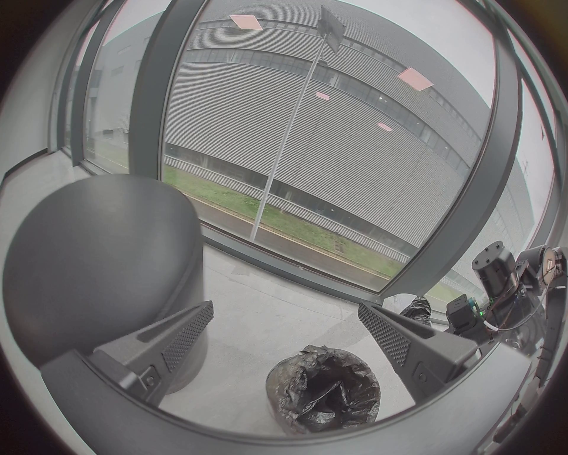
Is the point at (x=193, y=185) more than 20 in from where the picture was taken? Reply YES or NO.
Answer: YES
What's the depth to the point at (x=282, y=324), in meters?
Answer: 0.540 m
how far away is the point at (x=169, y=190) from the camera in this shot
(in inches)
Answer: 8.2 in
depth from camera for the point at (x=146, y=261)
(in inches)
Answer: 4.6 in
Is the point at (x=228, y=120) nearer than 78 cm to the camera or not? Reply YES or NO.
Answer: YES
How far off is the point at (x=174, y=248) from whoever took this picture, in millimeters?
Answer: 142 mm
